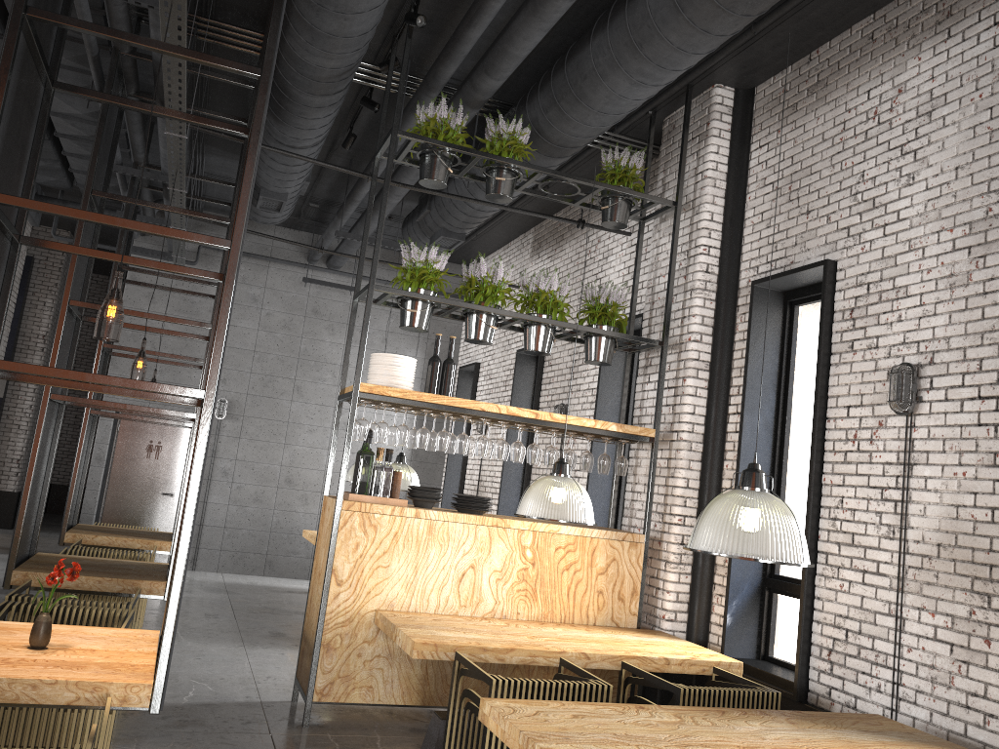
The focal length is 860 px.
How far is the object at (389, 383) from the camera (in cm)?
617.0
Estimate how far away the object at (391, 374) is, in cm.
618.0
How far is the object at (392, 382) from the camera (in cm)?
617.2
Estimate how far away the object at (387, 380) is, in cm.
617.4
